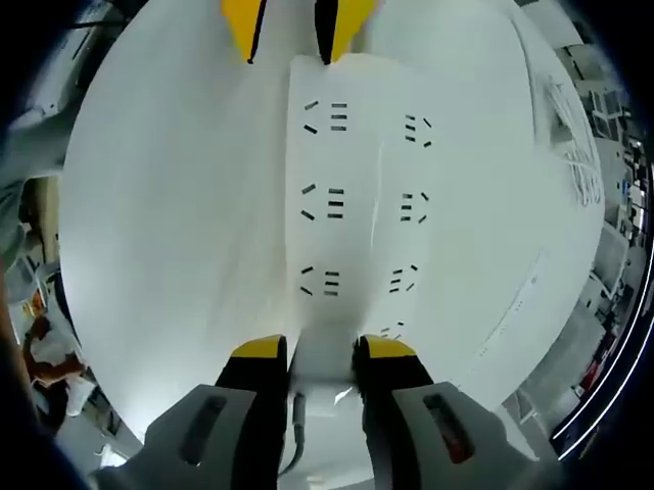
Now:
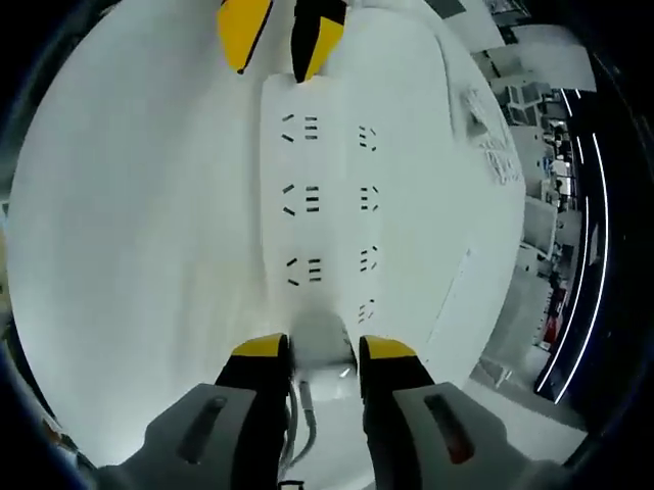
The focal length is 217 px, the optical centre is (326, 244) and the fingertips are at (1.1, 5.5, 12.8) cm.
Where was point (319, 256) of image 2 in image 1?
[338, 269]
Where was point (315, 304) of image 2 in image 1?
[328, 320]
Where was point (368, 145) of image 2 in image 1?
[418, 139]
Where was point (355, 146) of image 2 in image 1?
[397, 140]
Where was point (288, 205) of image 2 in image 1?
[307, 208]
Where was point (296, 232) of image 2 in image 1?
[315, 238]
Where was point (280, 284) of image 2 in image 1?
[295, 291]
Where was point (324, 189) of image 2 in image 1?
[350, 193]
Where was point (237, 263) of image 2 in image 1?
[262, 263]
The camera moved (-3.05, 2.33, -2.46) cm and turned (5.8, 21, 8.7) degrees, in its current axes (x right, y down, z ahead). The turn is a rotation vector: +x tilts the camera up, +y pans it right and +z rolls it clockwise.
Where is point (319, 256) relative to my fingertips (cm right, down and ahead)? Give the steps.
In image 1: (338, 269)
Lens distortion: small
Without the rotation = (338, 269) rotated by (-5.8, -21, -8.7) degrees = (262, 298)
Parallax in x = 262 - 319 = -57 px
Pixels from centre = 262 - 326 = -64 px
Depth = (focal length * move right - pixels from centre * move ahead) / parallax = (217 * (-3.05) - (-64) * (-2.46)) / (-57) = (-661.85 - 157.44) / (-57) = -819.29 / (-57) = 14.4 cm
Right of the camera = (x - centre x) * depth / focal length = (319 - 326) * 14.4 / 217 = -0.5 cm
Down from the camera = (y - centre y) * depth / focal length = (256 - 244) * 14.4 / 217 = 0.8 cm
From the fingertips = (right, down, depth) - fingertips = (-0.5, 0.8, 14.4) - (1.1, 5.5, 12.8) = (-1.6, -4.7, 1.6) cm
Between the fingers? no
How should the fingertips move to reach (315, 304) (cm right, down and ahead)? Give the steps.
In image 1: (328, 320)
Lens distortion: small
Without the rotation = (328, 320) rotated by (-5.8, -21, -8.7) degrees = (259, 356)
Parallax in x = 259 - 315 = -56 px
Pixels from centre = 259 - 326 = -67 px
Depth = (focal length * move right - pixels from centre * move ahead) / parallax = (217 * (-3.05) - (-67) * (-2.46)) / (-56) = (-661.85 - 164.82) / (-56) = -826.67 / (-56) = 14.8 cm
Right of the camera ~ -0.8 cm
Down from the camera ~ 4.3 cm
From the fingertips = (right, down, depth) - fingertips = (-0.8, 4.3, 14.8) - (1.1, 5.5, 12.8) = (-1.9, -1.2, 2.0) cm
Between the fingers? no
